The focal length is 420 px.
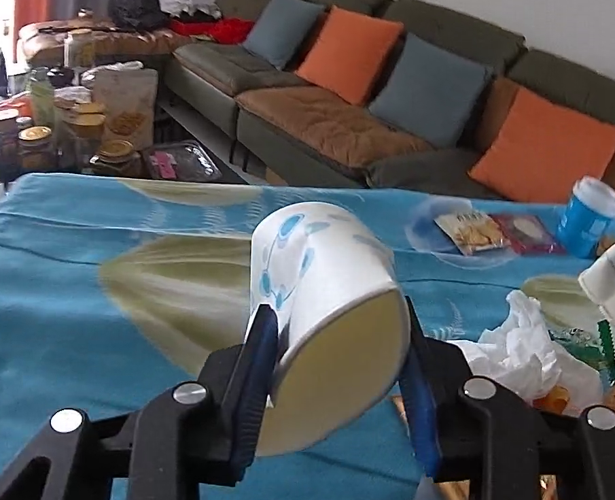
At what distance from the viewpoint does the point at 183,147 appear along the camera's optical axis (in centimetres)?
100.2

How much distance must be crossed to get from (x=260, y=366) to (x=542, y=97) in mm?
1493

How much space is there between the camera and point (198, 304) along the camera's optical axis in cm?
23.8

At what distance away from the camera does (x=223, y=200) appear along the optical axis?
328 mm

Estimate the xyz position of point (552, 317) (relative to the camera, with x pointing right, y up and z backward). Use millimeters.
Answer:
(195, -59, -293)

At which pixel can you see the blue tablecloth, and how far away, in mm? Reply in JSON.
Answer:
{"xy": [70, 324], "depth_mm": 199}

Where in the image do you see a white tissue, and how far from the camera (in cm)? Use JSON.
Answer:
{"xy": [522, 352], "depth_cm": 19.5}

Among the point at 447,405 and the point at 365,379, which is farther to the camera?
the point at 365,379

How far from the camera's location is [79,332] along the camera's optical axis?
198 mm

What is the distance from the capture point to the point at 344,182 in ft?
4.150

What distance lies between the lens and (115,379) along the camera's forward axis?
0.186 m

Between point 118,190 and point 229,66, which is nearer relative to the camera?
point 118,190

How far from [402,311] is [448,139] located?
1469mm

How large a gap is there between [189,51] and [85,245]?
1.974 m

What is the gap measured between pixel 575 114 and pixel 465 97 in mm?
420

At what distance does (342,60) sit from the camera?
1698mm

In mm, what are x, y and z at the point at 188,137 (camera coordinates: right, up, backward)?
(-331, 303, -1089)

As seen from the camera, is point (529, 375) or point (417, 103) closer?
point (529, 375)

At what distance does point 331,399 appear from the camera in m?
0.098
